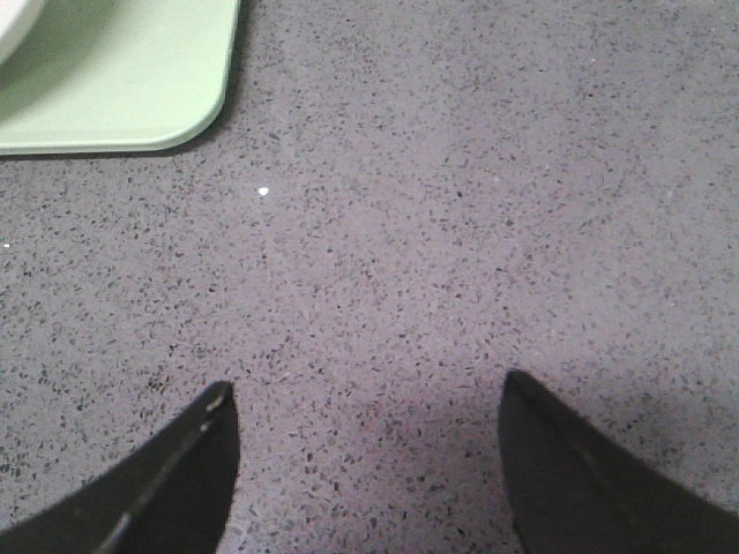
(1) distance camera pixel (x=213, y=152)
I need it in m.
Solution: 0.289m
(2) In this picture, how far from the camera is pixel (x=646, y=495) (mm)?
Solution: 71mm
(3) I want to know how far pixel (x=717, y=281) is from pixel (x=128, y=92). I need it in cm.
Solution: 29.9cm
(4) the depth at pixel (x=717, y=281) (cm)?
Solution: 23.9cm
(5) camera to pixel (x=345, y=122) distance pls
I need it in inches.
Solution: 11.5in
